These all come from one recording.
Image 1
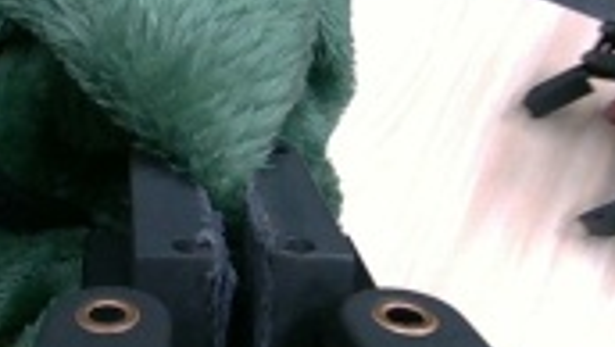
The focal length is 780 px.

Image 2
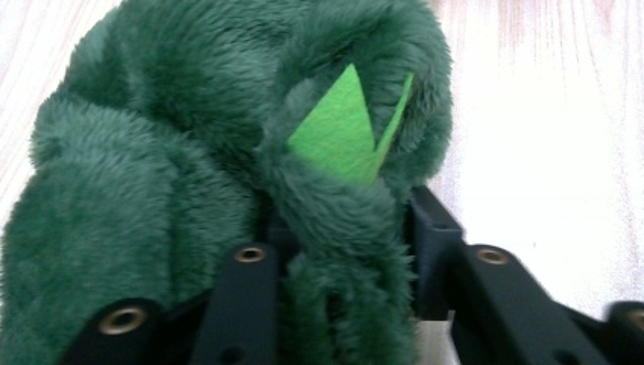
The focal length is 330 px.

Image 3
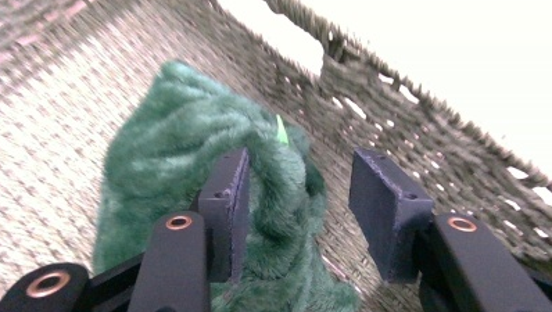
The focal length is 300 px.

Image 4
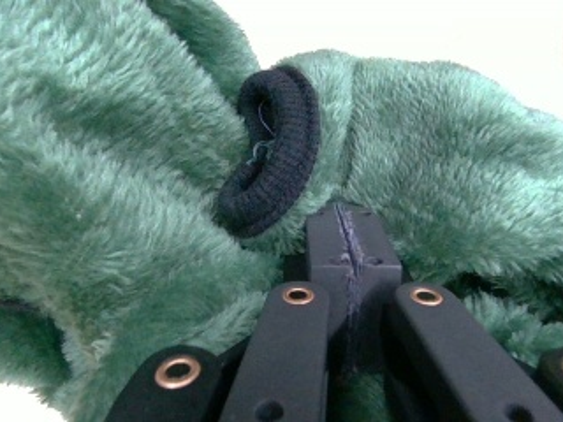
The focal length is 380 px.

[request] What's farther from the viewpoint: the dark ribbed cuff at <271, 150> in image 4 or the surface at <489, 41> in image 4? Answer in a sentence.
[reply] That would be the surface at <489, 41> in image 4.
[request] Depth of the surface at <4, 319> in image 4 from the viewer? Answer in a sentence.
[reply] It's about 3.4 inches away.
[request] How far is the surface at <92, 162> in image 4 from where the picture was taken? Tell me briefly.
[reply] Maybe 3.0 inches.
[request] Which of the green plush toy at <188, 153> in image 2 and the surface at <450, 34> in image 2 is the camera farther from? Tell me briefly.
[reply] The surface at <450, 34> in image 2, by depth.
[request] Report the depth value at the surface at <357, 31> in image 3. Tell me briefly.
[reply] Approximately 4.4 inches.
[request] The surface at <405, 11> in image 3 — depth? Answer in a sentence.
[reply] I'd say 10.3 inches.
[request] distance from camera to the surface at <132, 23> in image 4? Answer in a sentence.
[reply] Its depth is about 3.1 inches.
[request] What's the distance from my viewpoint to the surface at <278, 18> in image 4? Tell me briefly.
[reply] Approximately 6.9 inches.
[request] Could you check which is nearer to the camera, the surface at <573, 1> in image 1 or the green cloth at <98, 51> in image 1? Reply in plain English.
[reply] The green cloth at <98, 51> in image 1, by the look of it.
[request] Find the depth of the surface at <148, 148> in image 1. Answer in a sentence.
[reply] Its depth is about 3.9 inches.
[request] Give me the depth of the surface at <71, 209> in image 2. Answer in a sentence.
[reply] The depth is 3.0 inches.
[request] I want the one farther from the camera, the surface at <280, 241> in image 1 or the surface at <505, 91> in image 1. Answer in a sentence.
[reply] It would be the surface at <505, 91> in image 1.
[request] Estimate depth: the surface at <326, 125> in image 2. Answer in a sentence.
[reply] The camera is 3.1 inches from the surface at <326, 125> in image 2.
